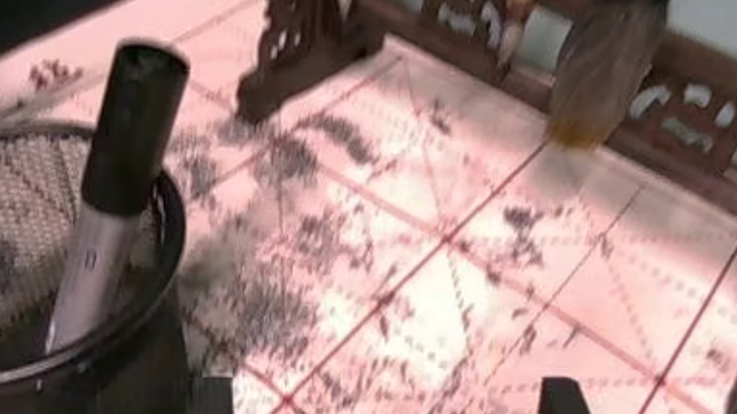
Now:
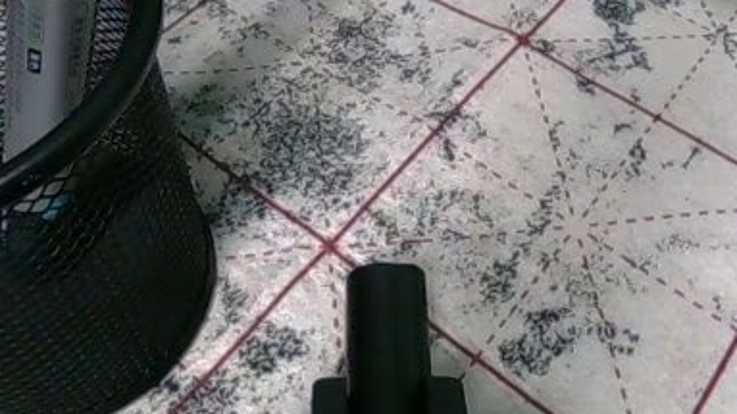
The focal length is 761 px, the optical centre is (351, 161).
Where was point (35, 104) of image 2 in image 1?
[86, 289]
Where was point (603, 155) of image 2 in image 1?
[502, 334]
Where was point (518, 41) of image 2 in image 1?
[443, 239]
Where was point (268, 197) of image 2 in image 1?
[241, 358]
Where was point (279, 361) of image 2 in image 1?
out of view
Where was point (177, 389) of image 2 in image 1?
out of view
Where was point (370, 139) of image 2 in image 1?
[323, 315]
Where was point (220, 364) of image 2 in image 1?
out of view
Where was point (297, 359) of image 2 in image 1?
out of view
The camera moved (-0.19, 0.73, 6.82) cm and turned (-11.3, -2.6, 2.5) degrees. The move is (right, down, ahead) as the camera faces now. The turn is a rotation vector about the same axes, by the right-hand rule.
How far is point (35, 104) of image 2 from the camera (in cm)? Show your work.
Same point in image 1: (86, 289)
Lens distortion: small
Without the rotation = (86, 289) rotated by (11.3, 2.6, -2.5) degrees = (130, 147)
Disparity in x = 130 − 35 = 95 px
Pixels from centre = 130 − 351 = -221 px
Depth = (focal length × move right − pixels from centre × move ahead) / disparity = (761 × (-0.19) − (-221) × 6.82) / 95 = (-144.59 − (-1507.22)) / 95 = 1362.63 / 95 = 14.3 cm
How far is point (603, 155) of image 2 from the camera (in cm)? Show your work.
Same point in image 1: (502, 334)
Lens distortion: small
Without the rotation = (502, 334) rotated by (11.3, 2.6, -2.5) degrees = (538, 175)
Disparity in x = 538 − 603 = -65 px
Pixels from centre = 538 − 351 = 187 px
Depth = (focal length × move right − pixels from centre × move ahead) / disparity = (761 × (-0.19) − 187 × 6.82) / (-65) = (-144.59 − 1275.34) / (-65) = -1419.93 / (-65) = 21.8 cm
